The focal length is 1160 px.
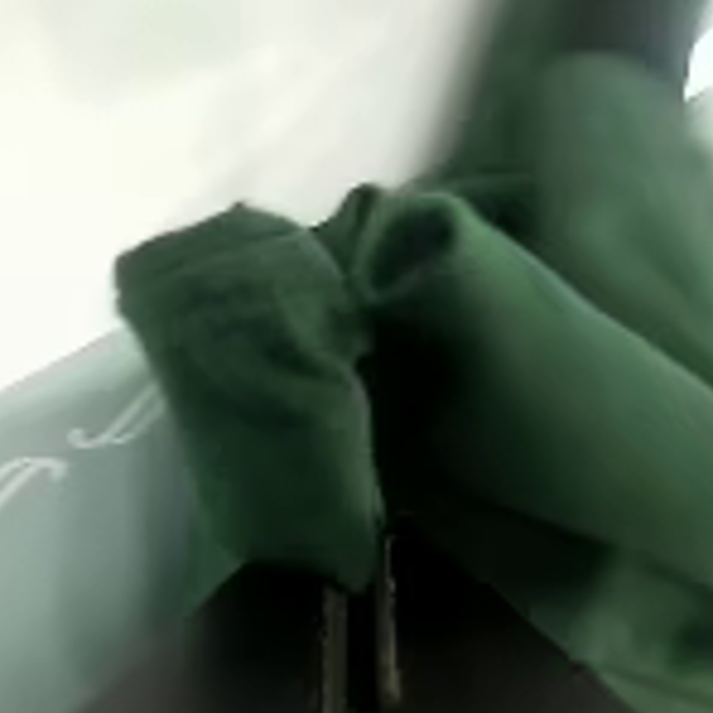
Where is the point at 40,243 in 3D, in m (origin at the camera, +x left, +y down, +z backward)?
(0.056, -0.020, -0.207)

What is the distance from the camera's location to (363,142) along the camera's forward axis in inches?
10.18

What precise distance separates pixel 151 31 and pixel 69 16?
17mm

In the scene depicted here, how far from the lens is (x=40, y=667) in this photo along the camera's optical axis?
9.70 inches

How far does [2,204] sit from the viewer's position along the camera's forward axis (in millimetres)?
198

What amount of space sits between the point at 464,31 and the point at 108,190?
101 millimetres

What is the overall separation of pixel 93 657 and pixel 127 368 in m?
0.07

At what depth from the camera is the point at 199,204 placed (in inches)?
9.08

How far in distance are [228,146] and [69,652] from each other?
0.11 metres

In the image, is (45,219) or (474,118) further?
(474,118)

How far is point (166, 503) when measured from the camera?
0.26 meters

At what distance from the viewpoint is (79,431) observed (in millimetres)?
231

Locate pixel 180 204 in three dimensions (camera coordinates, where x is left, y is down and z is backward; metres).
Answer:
(0.034, -0.030, -0.227)

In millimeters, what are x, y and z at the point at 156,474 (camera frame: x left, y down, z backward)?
(43, 26, -251)

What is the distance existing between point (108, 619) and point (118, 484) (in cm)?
3.4

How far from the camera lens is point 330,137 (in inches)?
9.84

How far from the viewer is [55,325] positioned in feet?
0.71

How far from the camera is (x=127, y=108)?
0.21 meters

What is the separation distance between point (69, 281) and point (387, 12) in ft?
0.29

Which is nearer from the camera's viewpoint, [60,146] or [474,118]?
[60,146]
